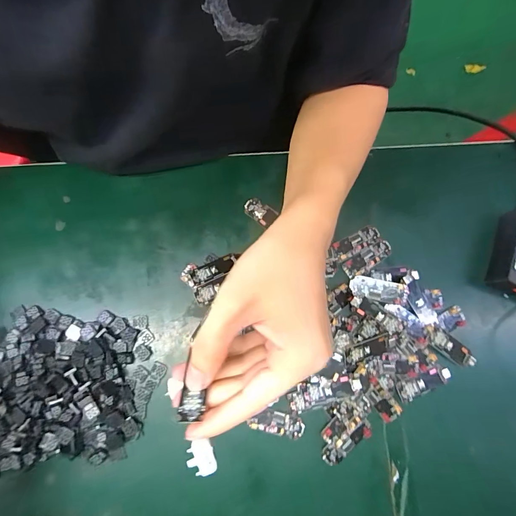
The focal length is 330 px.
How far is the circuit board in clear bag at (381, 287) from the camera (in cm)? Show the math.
Opposite edges: (349, 283), (406, 296)
Physical span ≈ 5.5 cm
Span in the image = √((406 - 349)² + (296 - 283)²) = 58 px
Distance = focal length × physical span / span in the image = 330 × 5.5 / 58 = 31.3 cm
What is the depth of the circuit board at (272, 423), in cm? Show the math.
Opposite edges: (248, 420), (304, 433)
Physical span ≈ 5.1 cm
Span in the image = √((304 - 248)² + (433 - 420)²) = 57 px
Distance = focal length × physical span / span in the image = 330 × 5.1 / 57 = 29.5 cm
